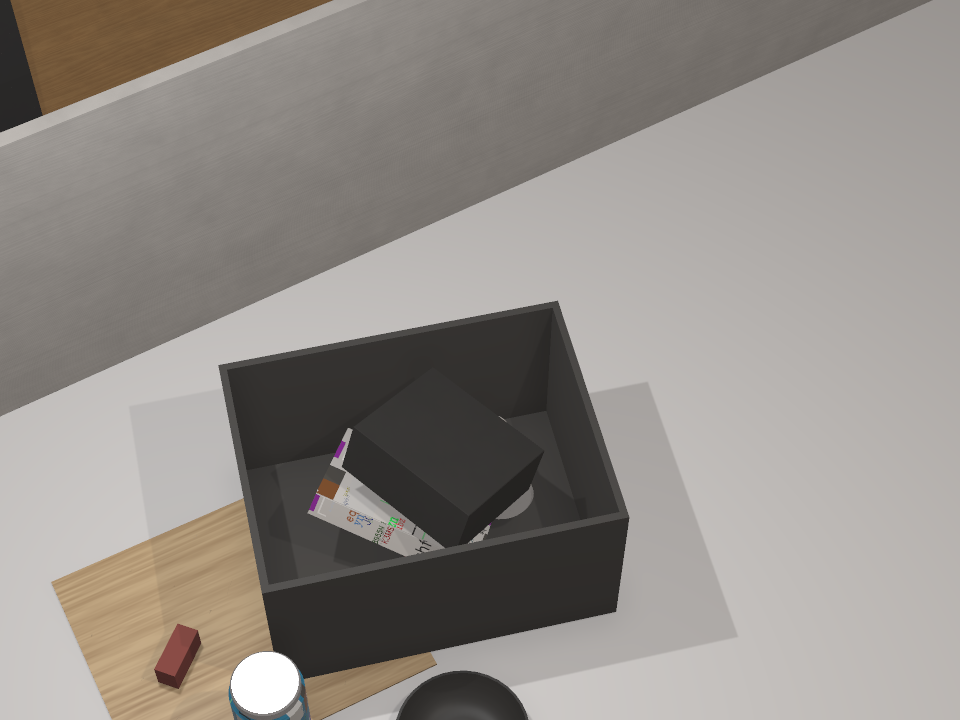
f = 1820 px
Which one is more in the foreground, the spot at [881, 223] or the block at [177, 656]? Answer: the block at [177, 656]
Which one is more in the foreground, the spot at [600, 87] or the box at [442, 459]? Answer: the box at [442, 459]
Which one is more in the foreground, the spot at [538, 475] or the jar at [268, 689]? Answer: the jar at [268, 689]
